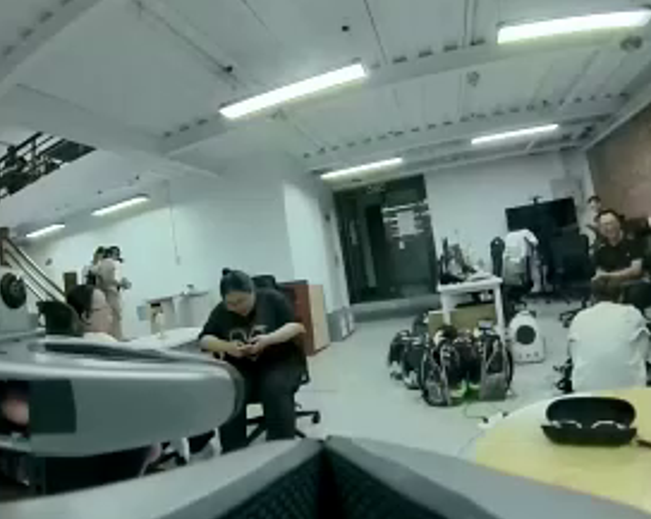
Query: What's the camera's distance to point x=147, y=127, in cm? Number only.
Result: 351.7
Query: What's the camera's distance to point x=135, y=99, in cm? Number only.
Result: 291.2
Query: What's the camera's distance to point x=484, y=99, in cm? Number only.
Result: 402.3
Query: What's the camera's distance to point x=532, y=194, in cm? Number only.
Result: 486.9
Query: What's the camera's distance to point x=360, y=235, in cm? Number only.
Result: 528.5
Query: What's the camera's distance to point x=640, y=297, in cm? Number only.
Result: 248.3
